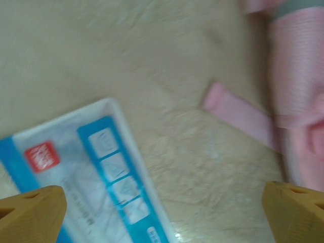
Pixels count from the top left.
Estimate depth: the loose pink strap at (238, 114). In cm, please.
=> ~18.5 centimeters
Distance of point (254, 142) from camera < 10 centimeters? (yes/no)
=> No
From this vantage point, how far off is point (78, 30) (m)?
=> ~0.140 meters
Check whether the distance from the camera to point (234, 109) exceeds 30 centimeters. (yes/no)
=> No
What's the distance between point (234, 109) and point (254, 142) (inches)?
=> ~1.6 inches
